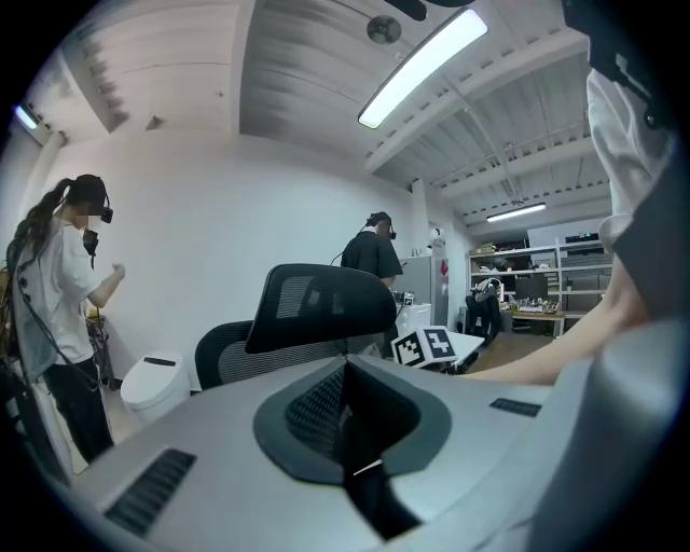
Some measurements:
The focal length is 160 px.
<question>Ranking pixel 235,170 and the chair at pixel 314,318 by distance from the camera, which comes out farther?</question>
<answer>Pixel 235,170.</answer>
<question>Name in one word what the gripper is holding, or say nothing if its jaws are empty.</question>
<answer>Nothing</answer>
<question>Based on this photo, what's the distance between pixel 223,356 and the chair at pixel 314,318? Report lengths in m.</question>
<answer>0.28 m.</answer>
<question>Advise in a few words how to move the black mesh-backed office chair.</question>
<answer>Hold its backrest and push gently.</answer>
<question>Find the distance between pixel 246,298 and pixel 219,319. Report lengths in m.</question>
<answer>0.41 m.</answer>
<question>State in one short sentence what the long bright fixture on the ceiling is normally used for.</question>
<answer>It is used to light up the room.</answer>
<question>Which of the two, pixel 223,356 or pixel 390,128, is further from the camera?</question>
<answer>Pixel 390,128.</answer>
